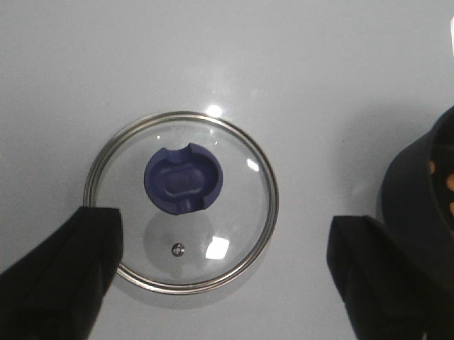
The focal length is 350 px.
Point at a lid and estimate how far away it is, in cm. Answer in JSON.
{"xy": [189, 180], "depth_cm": 27.9}
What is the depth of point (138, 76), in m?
0.364
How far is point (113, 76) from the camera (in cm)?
36.2
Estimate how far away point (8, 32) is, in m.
0.372
